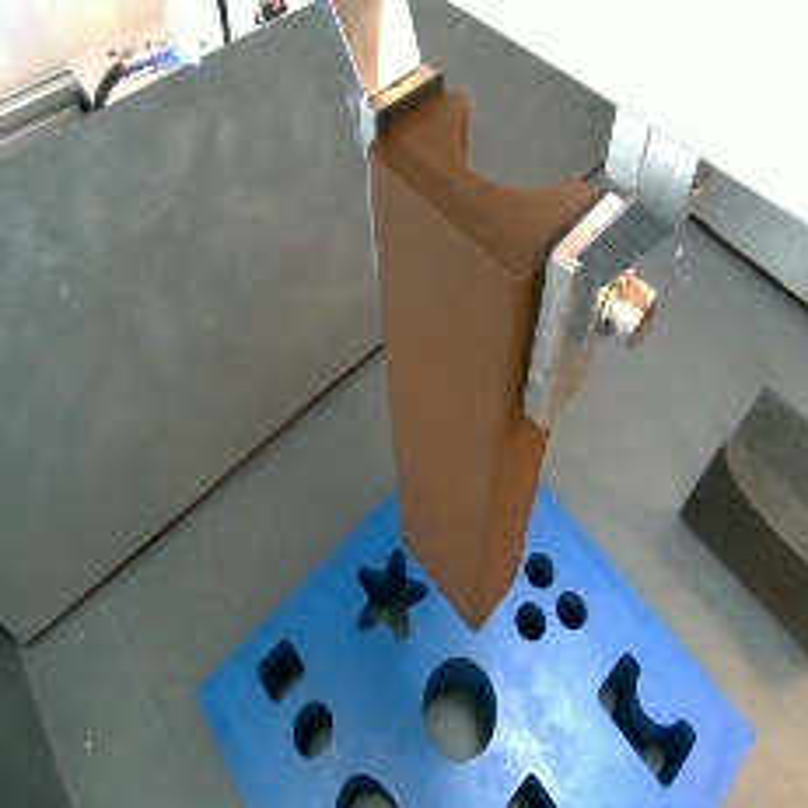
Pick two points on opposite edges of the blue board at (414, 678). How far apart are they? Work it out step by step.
Physical size ≈ 29.2 cm
Opposite edges: (208, 678), (708, 678)
Apparent size = 708 - 208 = 500 px
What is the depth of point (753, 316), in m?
0.52
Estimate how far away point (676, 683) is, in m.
0.32
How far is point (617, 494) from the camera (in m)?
0.43
